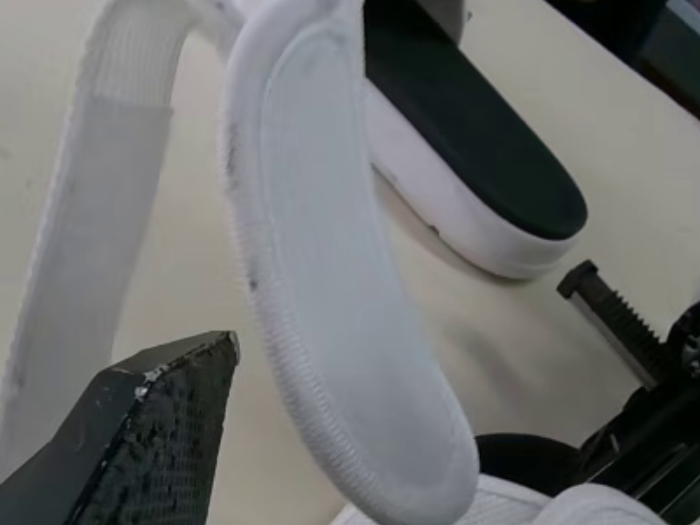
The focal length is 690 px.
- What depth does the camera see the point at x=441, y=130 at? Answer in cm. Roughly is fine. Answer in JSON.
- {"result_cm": 26}
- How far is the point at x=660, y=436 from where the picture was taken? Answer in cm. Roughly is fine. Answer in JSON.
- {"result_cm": 17}
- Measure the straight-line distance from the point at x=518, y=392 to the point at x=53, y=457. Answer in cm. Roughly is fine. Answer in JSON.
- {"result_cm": 19}
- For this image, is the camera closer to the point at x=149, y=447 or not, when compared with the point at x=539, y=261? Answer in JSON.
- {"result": true}
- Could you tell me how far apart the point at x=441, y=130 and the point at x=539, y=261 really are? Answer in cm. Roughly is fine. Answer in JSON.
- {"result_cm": 6}
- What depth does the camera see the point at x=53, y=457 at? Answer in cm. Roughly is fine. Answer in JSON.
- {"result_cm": 6}
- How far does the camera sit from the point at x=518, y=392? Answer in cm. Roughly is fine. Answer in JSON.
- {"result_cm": 23}
